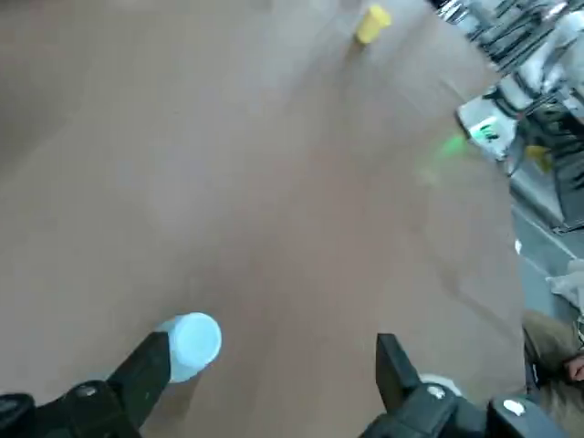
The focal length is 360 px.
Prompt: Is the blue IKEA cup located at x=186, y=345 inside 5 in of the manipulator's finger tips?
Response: No.

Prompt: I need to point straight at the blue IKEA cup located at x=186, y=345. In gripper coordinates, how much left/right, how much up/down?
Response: 4.3 in to the left and 4.1 in down.

